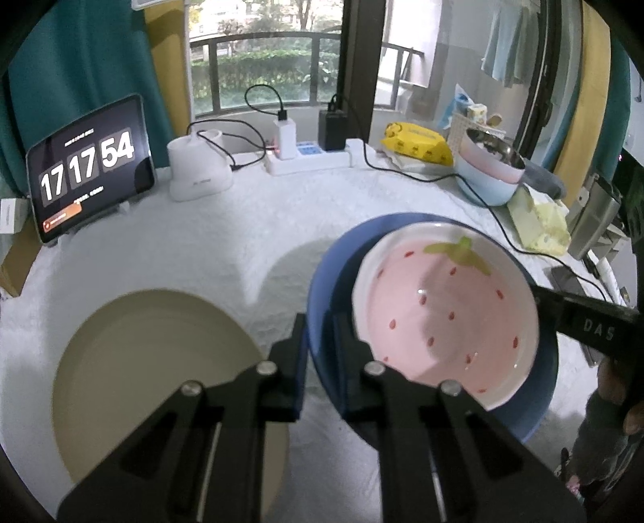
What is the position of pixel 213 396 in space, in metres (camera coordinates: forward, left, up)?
(0.066, 0.035, -0.045)

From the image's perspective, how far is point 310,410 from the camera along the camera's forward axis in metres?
0.149

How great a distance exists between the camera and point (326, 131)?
353mm

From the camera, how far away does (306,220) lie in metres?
0.290

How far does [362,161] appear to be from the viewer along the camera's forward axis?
399 mm

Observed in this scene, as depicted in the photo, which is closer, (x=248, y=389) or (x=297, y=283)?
(x=248, y=389)

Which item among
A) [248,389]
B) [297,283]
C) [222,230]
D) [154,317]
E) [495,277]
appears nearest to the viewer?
[248,389]

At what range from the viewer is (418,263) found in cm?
16.4

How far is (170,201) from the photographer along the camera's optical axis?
306 millimetres

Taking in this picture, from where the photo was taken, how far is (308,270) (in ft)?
0.780

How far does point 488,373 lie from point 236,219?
11.53 inches

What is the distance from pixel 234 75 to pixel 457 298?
76.80 inches

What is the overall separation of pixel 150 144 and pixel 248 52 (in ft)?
5.236

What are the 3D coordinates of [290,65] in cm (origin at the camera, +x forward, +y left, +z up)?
(142.4, 21.6, 146.4)

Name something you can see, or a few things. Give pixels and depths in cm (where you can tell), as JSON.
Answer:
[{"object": "tablet clock", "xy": [88, 169]}, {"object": "blue plate", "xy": [326, 281], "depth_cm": 13.0}, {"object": "pink strawberry-pattern dish", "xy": [438, 314], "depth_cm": 16.4}, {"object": "beige plate", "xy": [153, 354], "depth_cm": 15.4}]

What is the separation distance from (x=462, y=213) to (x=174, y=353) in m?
0.397

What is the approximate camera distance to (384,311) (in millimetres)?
159

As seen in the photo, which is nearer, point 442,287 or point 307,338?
point 307,338
